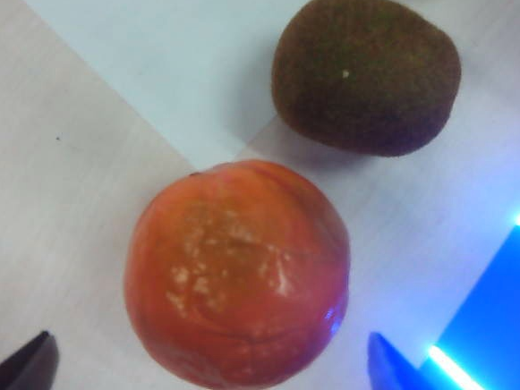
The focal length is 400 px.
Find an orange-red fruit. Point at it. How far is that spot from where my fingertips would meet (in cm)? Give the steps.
Where the fingertips would meet: pixel (209, 339), depth ~ 9.5 cm
Orange-red fruit: pixel (238, 264), depth ~ 11.5 cm
Forward = object depth - fingertip depth = 11.5 - 9.5 = 2.0 cm
Right of the fingertips ~ 0.6 cm
Down from the fingertips ~ -1.3 cm
Straight-line distance = sqrt(forward**2 + right**2 + down**2) = sqrt(2.0**2 + 0.6**2 + (-1.3)**2) = 2.5 cm
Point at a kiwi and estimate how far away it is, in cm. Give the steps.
Location: (365, 74)
Edge pixels: (278, 46), (452, 102)
Size in pixels = sqrt((452 - 278)**2 + (102 - 46)**2) = 183 px
Real size ~ 6.7 cm
Distance = focal length * real size / size in pixels = 400 * 6.7 / 183 = 14.6 cm
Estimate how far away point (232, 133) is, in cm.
18.5
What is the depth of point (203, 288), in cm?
11.5
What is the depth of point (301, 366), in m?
0.123
